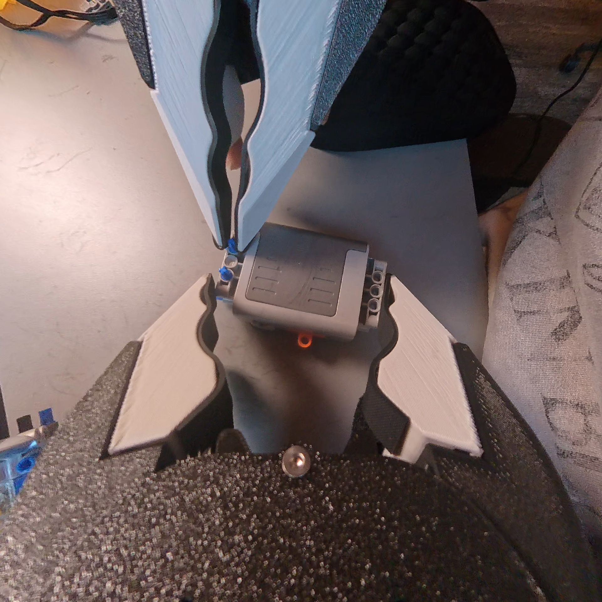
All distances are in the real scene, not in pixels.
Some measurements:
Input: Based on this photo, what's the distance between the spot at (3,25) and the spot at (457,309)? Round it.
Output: about 41 centimetres
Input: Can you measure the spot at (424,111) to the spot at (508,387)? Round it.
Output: about 19 centimetres
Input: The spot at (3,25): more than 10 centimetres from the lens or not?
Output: yes
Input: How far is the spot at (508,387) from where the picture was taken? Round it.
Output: about 14 centimetres
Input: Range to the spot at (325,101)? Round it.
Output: about 9 centimetres
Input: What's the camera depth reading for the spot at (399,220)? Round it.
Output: about 18 centimetres
